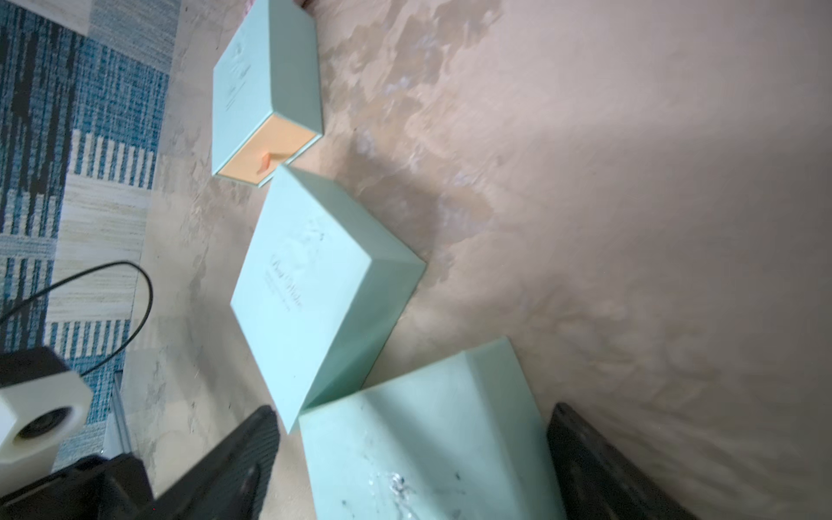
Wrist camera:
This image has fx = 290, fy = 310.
lateral delta fingertips to the earrings at (x=396, y=484)
=> 0.2 in to the left
Vertically, in the tool's frame, how far is it from the tool tip's line to the earrings at (x=396, y=484)?
=> 0.6 in down
Is the scuffed mint box at (x=449, y=427) on the left or right of the gripper as seen in the photo?
1: right
2: left
=> 1
